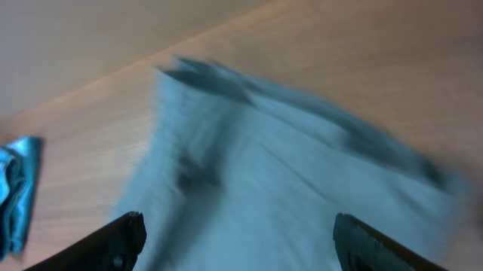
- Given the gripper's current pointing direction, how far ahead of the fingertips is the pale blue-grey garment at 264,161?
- 0.131 m
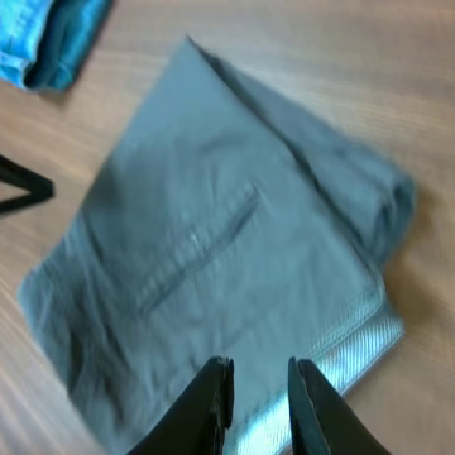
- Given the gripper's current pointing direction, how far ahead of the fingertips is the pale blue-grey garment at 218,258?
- 0.198 m
